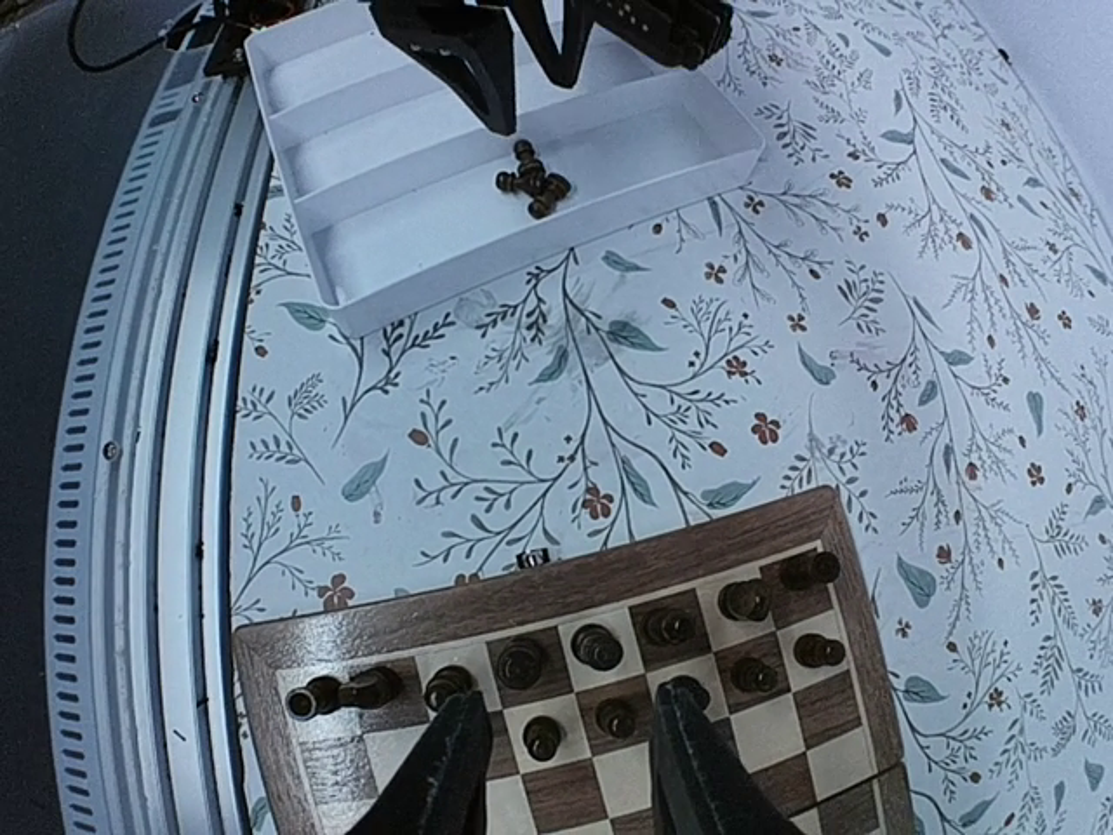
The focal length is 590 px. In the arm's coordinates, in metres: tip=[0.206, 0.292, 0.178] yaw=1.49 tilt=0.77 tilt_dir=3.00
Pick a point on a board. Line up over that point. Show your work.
Board: pixel (453, 609)
Going straight down, the gripper lands at: (544, 655)
Error right in the picture ≈ -0.039 m
Error up in the picture ≈ 0.019 m
Picture right, in the arm's axes = (cos(yaw), sin(yaw)) = (cos(1.49), sin(1.49)) = (0.081, 0.997)
Picture up, in the arm's axes = (-sin(yaw), cos(yaw)) = (-0.997, 0.081)
Move = error right × picture right + error up × picture up = -0.039 × (0.081, 0.997) + 0.019 × (-0.997, 0.081) = (-0.022, -0.037) m
Target = tip + move = (0.206, 0.292) + (-0.022, -0.037) = (0.184, 0.255) m
Length of the move = √((-0.022)² + (-0.037)²) = 0.043 m
Lined up to begin with (within 0.02 m)? 0.043 ≥ 0.02, so no
